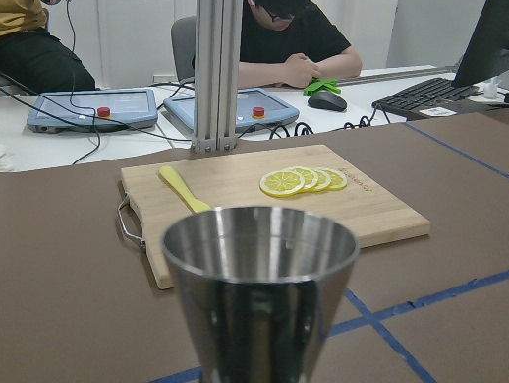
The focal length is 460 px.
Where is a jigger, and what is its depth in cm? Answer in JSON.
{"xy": [268, 255], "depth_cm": 13.6}
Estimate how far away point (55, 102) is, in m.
1.133
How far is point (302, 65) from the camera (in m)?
1.421
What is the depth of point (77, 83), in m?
1.390
